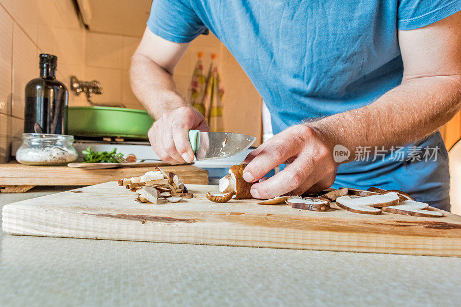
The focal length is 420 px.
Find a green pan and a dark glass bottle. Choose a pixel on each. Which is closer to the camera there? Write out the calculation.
Green pan: at (108, 121), depth ≈ 134.5 cm
Dark glass bottle: at (46, 101), depth ≈ 110.7 cm
Compare the depths: 110.7 < 134.5
Answer: dark glass bottle
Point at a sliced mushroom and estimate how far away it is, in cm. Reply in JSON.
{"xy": [377, 200], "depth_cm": 70.8}
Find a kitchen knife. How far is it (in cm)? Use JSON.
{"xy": [218, 144], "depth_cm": 80.7}
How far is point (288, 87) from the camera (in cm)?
96.5
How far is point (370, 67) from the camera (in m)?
0.90
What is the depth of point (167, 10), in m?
1.06
